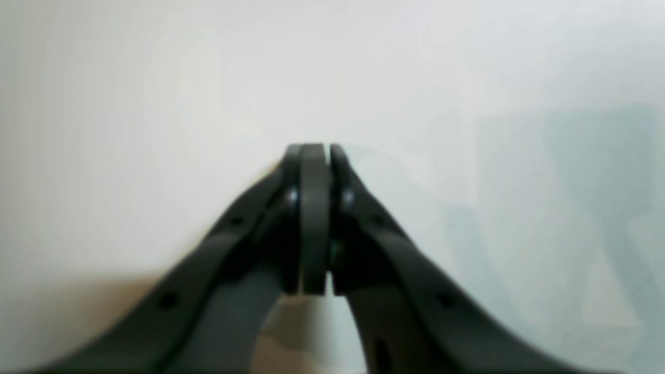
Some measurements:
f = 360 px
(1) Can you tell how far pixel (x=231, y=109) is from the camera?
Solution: Approx. 12.8 cm
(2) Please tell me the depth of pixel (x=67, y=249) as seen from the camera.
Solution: Approx. 14.2 cm
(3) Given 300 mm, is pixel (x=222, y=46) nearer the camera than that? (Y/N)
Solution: Y
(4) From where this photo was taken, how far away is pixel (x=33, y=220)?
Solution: Approx. 13.9 cm
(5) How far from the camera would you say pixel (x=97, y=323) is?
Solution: Approx. 14.8 cm
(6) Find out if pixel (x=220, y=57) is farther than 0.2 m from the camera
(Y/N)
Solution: N
